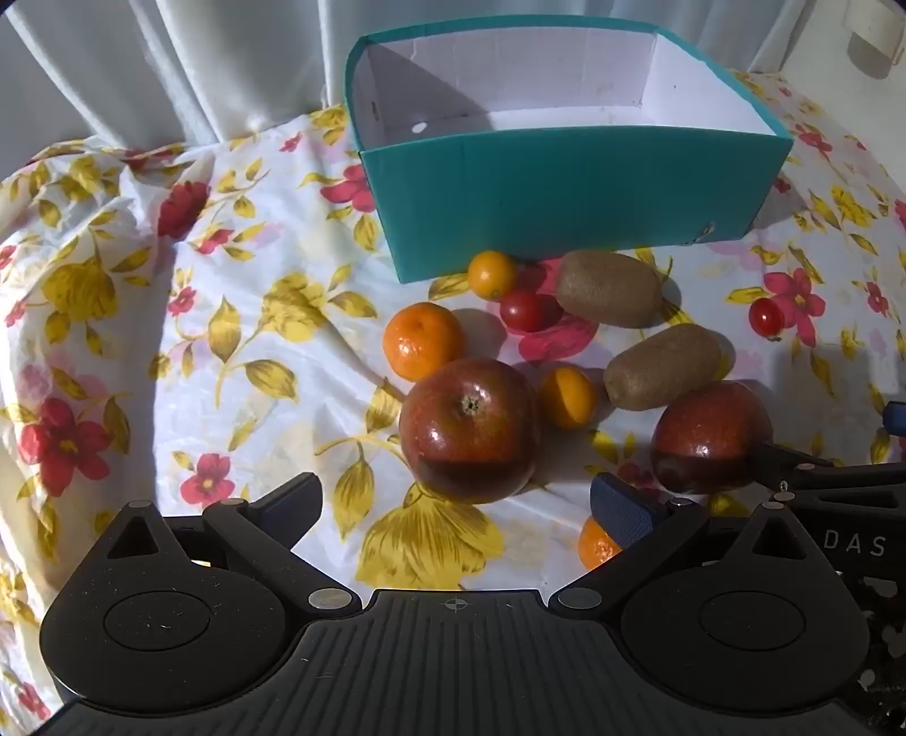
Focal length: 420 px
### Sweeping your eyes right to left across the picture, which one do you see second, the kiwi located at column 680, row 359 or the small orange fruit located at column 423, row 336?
the small orange fruit

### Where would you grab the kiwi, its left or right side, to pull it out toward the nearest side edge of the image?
right

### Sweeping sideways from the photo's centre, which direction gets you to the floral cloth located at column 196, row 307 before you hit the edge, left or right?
left

